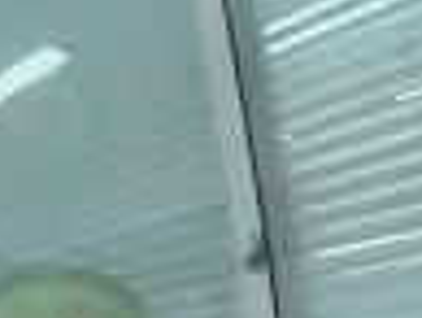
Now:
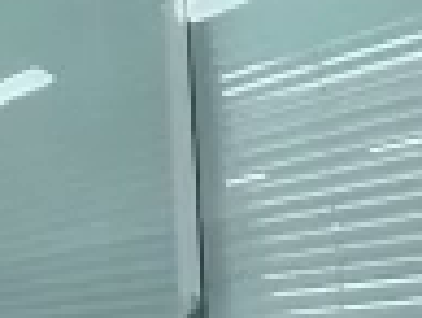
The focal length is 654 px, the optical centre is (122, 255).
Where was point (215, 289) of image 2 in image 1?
[279, 227]
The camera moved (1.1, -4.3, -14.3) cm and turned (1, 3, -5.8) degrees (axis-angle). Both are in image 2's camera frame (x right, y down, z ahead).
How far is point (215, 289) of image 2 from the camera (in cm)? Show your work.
Same point in image 1: (279, 227)
Lens distortion: small
Corrected for the turn = (279, 227) rotated by (-1, -3, 5.8) degrees = (245, 253)
Shift in y = 253 - 289 = -36 px
Pixels from centre = 253 - 255 = -2 px
Depth = (focal length × move down - pixels from centre × move ahead) / shift = (654 × (-4.3) - (-2) × (-14.3)) / (-36) = (-2812.2 - 28.6) / (-36) = -2840.8 / (-36) = 78.9 cm
